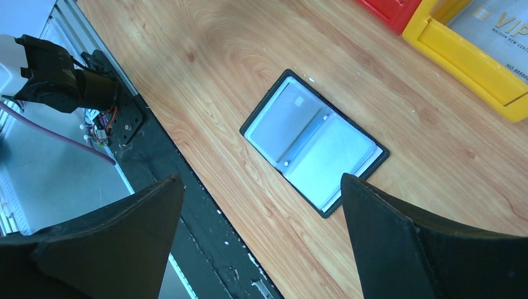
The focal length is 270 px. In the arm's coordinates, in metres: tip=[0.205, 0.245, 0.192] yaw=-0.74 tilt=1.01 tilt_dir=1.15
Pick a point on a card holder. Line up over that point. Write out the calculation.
Card holder: pixel (311, 141)
Where the gripper would land: (325, 171)
Gap right in the picture ≈ -0.017 m
Gap up in the picture ≈ 0.035 m
Picture right, in the arm's axes = (cos(yaw), sin(yaw)) = (cos(-0.74), sin(-0.74)) = (0.738, -0.674)
Picture up, in the arm's axes = (-sin(yaw), cos(yaw)) = (0.674, 0.738)
Move = gap right * picture right + gap up * picture up = -0.017 * (0.738, -0.674) + 0.035 * (0.674, 0.738) = (0.011, 0.037) m
New position = tip + move = (0.205, 0.245) + (0.011, 0.037) = (0.216, 0.282) m
Distance to move = sqrt(0.011^2 + 0.037^2) = 0.039 m
Lined up already (within 0.02 m)? 0.039 >= 0.02, so no
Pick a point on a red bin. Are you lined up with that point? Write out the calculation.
Red bin: pixel (393, 12)
Where the gripper would land: (325, 171)
Gap right in the picture ≈ 0.075 m
Gap up in the picture ≈ 0.148 m
Picture right, in the arm's axes = (cos(yaw), sin(yaw)) = (cos(-0.74), sin(-0.74)) = (0.738, -0.674)
Picture up, in the arm's axes = (-sin(yaw), cos(yaw)) = (0.674, 0.738)
Move = gap right * picture right + gap up * picture up = 0.075 * (0.738, -0.674) + 0.148 * (0.674, 0.738) = (0.155, 0.059) m
New position = tip + move = (0.205, 0.245) + (0.155, 0.059) = (0.360, 0.304) m
Distance to move = sqrt(0.155^2 + 0.059^2) = 0.166 m
Lined up (within 0.02 m)? 0.166 >= 0.02, so no
